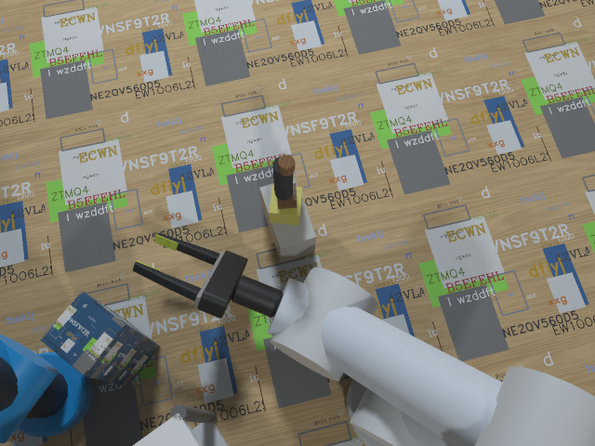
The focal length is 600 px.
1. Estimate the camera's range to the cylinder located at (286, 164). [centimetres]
71.2 centimetres from the camera.
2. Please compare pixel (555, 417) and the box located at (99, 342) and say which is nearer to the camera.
Pixel (555, 417) is in front.
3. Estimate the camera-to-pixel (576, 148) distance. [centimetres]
Depth: 101.5 centimetres.
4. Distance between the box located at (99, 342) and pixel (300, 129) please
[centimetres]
About 49.8 centimetres apart.
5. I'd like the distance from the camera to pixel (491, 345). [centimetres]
Roughly 90.5 centimetres from the viewpoint.
